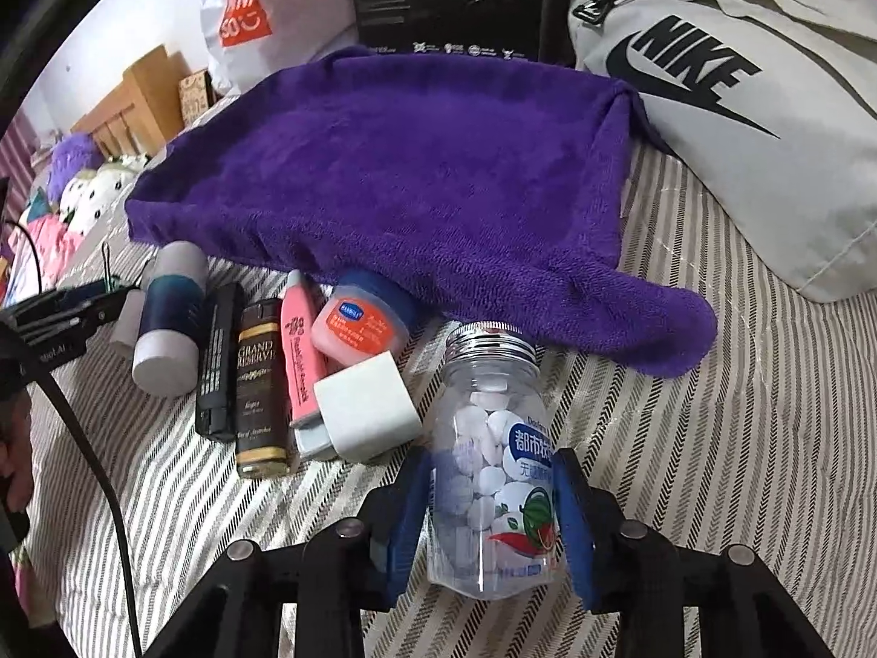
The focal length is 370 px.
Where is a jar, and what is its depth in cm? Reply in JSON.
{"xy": [492, 502], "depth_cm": 8.7}
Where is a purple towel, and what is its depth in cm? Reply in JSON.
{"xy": [472, 182], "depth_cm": 18.2}
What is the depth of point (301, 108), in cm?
24.1
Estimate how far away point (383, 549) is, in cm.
6.9
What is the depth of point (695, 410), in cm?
13.2
